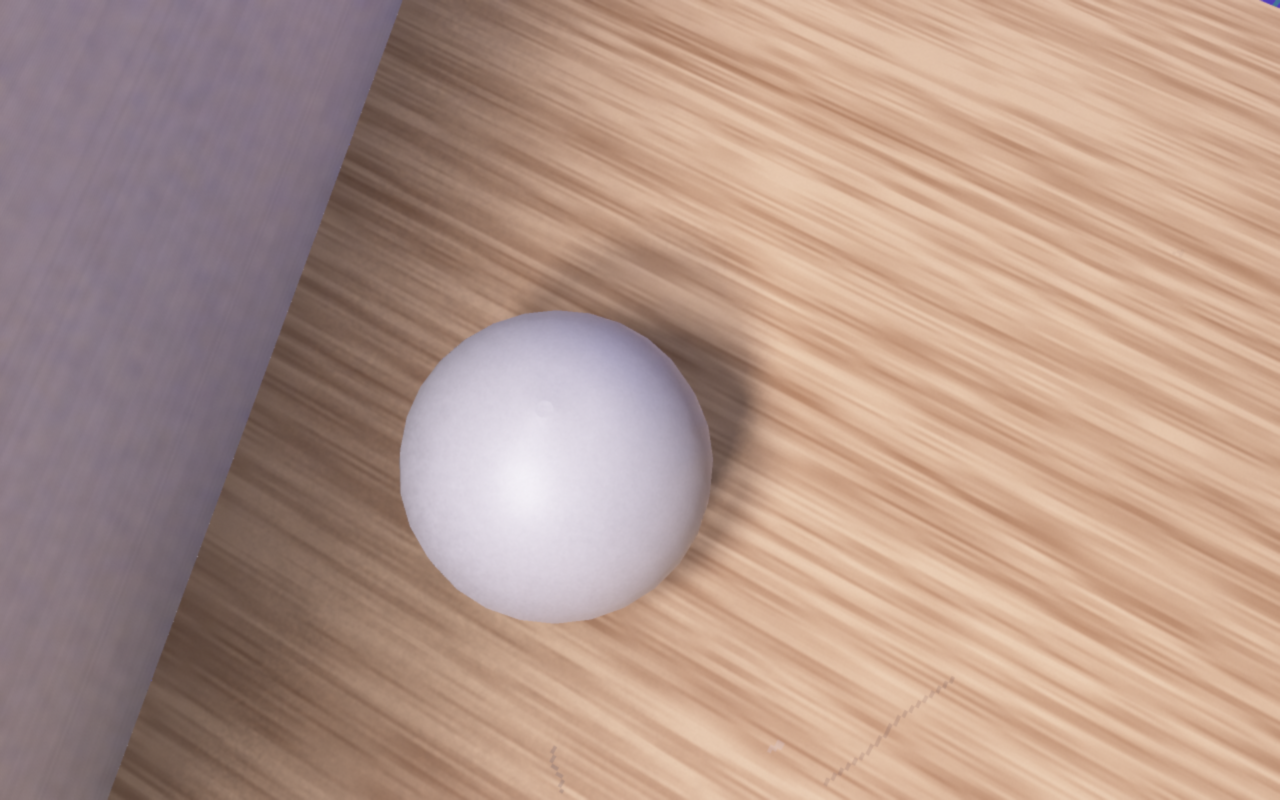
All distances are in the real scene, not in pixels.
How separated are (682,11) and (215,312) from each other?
13.7 centimetres

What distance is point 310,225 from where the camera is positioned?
25.3 centimetres

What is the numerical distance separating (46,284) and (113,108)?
0.096 feet

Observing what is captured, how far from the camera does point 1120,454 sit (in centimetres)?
23.6

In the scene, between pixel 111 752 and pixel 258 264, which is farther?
pixel 258 264

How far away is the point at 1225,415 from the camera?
0.784 ft

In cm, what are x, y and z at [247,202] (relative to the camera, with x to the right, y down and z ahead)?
(-7.7, -3.9, 22.0)

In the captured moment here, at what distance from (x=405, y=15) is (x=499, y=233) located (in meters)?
0.07

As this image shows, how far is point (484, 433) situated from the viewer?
0.18 metres

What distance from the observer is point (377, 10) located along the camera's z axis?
0.27 m

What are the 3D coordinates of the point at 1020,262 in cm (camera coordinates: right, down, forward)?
(8.6, -3.1, 25.3)

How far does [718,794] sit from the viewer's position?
0.21 m

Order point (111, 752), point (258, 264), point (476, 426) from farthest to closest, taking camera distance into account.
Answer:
point (258, 264)
point (111, 752)
point (476, 426)

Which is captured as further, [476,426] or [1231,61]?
[1231,61]

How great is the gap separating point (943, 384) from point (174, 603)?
0.17 meters

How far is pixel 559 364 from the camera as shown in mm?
184

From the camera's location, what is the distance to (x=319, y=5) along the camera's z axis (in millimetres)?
235
